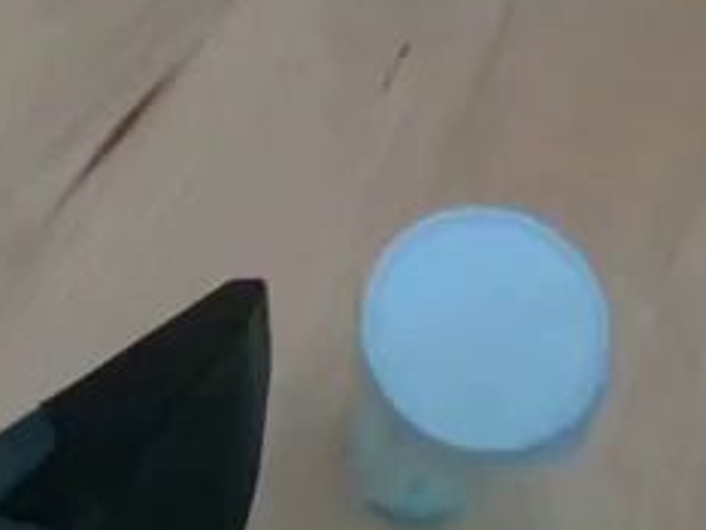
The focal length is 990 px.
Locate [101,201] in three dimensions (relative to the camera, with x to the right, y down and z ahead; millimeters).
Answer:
(-43, -11, 171)

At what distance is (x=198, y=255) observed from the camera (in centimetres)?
16.8

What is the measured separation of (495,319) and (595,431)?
0.068 m

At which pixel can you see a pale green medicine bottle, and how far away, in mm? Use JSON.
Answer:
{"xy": [483, 349], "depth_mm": 101}

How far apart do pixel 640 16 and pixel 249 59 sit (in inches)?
3.14

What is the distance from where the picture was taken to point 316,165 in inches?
6.94

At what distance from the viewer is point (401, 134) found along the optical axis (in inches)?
7.07

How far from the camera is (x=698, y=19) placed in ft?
0.639

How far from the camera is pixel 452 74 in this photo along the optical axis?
0.609 ft

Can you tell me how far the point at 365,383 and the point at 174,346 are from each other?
0.023 metres

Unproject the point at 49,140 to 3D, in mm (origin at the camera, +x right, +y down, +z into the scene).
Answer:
(-53, -22, 175)

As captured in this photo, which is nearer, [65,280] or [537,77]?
[65,280]

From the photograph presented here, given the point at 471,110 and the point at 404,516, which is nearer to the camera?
the point at 404,516

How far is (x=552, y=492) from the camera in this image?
0.157 metres

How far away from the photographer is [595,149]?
18.1cm

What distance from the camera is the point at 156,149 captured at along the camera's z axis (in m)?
0.175

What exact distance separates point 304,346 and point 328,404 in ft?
0.034
